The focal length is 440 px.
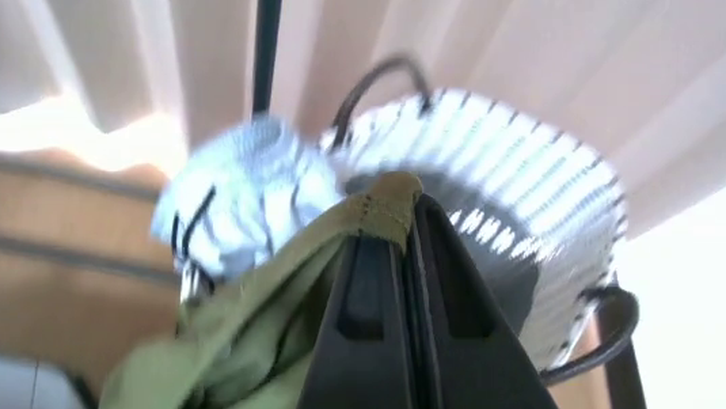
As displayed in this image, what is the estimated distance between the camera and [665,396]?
80.4 centimetres

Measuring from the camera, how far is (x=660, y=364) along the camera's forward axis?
83.7 centimetres

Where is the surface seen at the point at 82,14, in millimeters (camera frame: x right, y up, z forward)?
(-431, 292, 688)

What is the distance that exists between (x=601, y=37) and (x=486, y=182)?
0.811ft

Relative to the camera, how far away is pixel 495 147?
627 mm

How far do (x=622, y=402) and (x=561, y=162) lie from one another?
60.2 cm

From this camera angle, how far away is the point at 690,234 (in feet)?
2.824

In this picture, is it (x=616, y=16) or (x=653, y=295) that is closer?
(x=616, y=16)

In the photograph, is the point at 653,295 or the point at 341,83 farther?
the point at 653,295

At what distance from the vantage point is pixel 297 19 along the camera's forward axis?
643 mm

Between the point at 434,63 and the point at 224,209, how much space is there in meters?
0.406

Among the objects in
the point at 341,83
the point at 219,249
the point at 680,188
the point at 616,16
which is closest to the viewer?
the point at 219,249

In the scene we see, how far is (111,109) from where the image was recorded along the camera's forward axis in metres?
0.857

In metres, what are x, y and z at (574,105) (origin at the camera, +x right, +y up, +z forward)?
(0.334, 0.155, 0.695)

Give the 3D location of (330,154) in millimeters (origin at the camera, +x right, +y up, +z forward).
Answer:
(-35, 55, 489)

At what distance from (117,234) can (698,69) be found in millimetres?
988

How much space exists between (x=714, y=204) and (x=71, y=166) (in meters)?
1.248

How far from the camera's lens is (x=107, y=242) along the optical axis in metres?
0.819

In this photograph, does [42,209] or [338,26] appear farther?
[42,209]

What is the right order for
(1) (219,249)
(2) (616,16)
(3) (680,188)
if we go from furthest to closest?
(3) (680,188), (2) (616,16), (1) (219,249)

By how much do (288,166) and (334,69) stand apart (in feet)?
1.232

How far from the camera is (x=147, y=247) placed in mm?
831

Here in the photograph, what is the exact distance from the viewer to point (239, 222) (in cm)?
38.6
